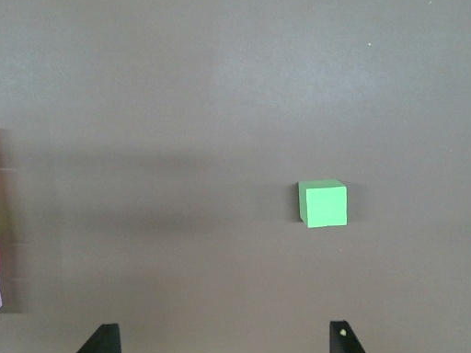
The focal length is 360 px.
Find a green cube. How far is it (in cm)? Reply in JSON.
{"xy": [322, 198], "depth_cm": 52.3}
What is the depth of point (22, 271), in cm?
60.4
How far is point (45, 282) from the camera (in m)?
0.61
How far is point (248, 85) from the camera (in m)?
0.54
